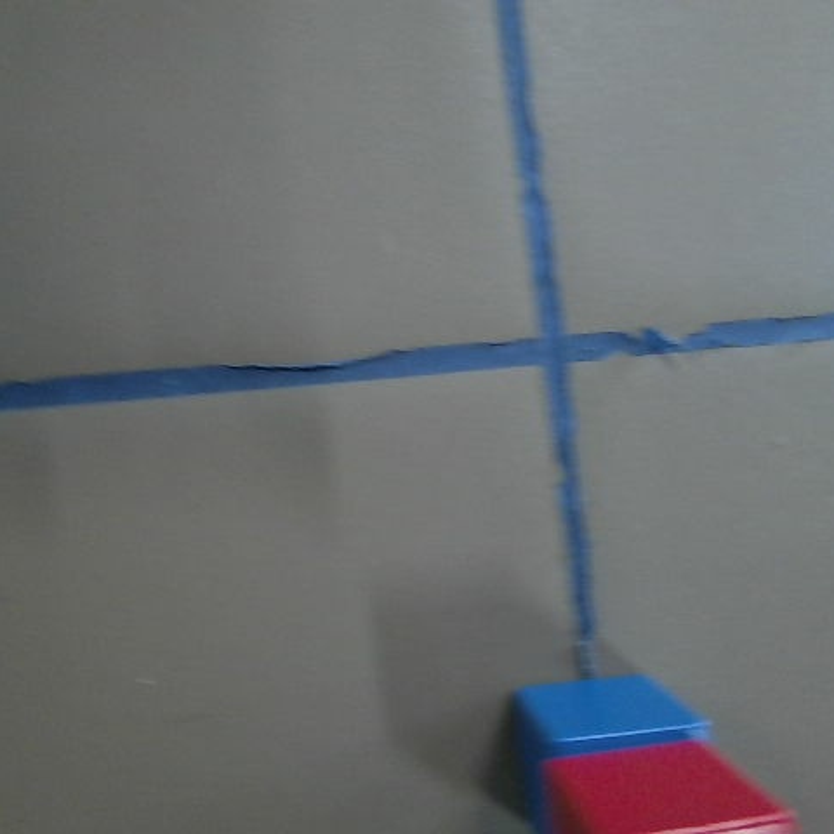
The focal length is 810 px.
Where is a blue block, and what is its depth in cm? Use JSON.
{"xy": [605, 713], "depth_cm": 25.8}
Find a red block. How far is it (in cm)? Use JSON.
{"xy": [662, 789], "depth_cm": 21.5}
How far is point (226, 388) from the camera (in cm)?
28.0
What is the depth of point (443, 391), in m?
0.288
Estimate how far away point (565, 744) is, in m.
0.240
